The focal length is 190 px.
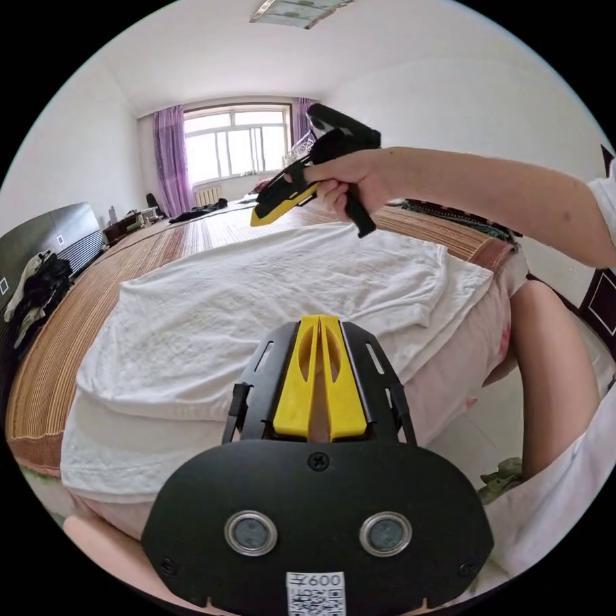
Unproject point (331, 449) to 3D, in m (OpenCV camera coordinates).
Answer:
(0.007, 0.043, 0.048)

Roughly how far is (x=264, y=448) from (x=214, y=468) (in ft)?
0.058

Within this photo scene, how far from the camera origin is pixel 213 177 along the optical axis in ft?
11.667

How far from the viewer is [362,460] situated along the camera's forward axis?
0.044 m

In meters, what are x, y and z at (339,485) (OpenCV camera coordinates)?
(0.008, 0.049, 0.038)

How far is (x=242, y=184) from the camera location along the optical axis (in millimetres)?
3890

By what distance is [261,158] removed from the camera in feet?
12.358

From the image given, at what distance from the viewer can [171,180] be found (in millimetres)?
2936

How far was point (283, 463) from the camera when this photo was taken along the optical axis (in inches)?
1.75

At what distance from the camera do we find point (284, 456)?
0.046 m

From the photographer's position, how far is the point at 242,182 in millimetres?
3871

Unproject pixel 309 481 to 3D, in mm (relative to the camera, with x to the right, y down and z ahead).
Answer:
(0, 48, 39)

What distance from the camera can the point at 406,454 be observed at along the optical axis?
0.043 meters
